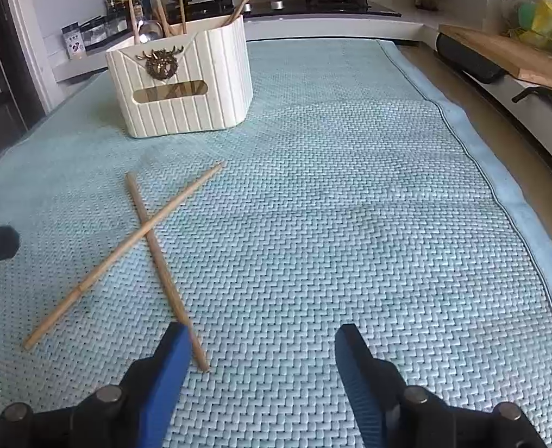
Q: pixel (341, 427) or pixel (79, 214) nearer to camera
A: Pixel (341, 427) is nearer.
Q: pixel (33, 404) or pixel (171, 63) nearer to camera
A: Pixel (33, 404) is nearer.
Q: pixel (438, 365) or pixel (261, 127) nearer to camera
A: Pixel (438, 365) is nearer.
Q: Could you estimate how far pixel (300, 326) is from the camera?
A: Its depth is about 19.4 centimetres.
Q: Calculate the distance from pixel (300, 326) to pixel (261, 127).
A: Just about 26.7 centimetres.
Q: how far pixel (438, 365) from pixel (171, 63)
A: That's roughly 37.4 centimetres.
Q: I'd like to know the distance between pixel (79, 214) and pixel (33, 404).
A: That's roughly 20.0 centimetres.
